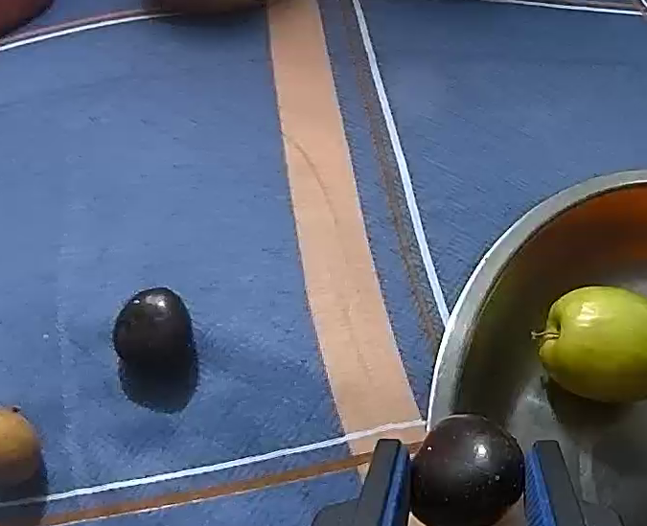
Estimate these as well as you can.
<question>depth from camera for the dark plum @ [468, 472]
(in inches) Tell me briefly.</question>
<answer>The camera sees the dark plum @ [468, 472] at a depth of 4.3 inches.</answer>
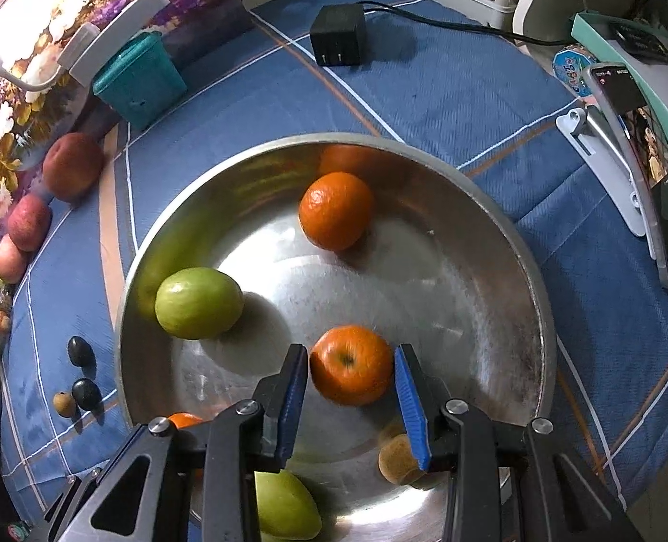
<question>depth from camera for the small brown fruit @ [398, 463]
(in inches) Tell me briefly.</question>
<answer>The camera sees the small brown fruit @ [398, 463] at a depth of 4.3 inches.</answer>
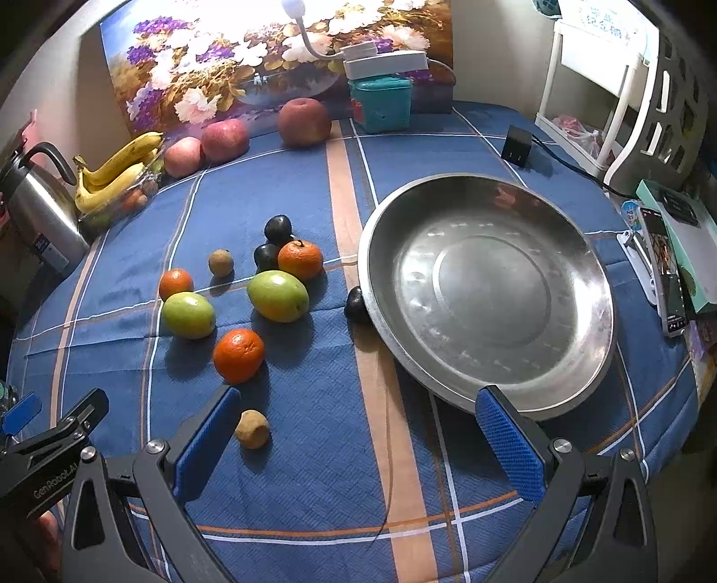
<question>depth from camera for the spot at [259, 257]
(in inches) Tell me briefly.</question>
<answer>The camera sees the spot at [259, 257] at a depth of 8.9 inches.</answer>
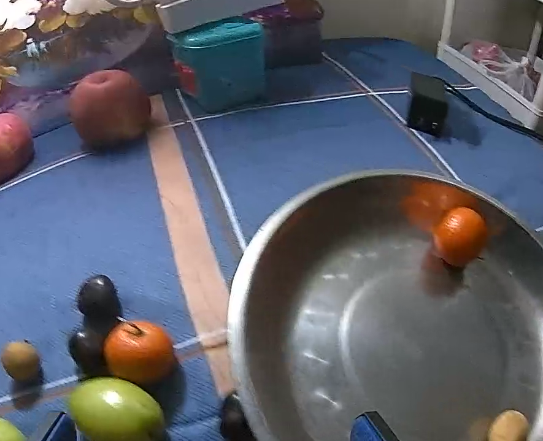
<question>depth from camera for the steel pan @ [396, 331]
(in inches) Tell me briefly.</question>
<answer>The camera sees the steel pan @ [396, 331] at a depth of 8.3 inches.</answer>
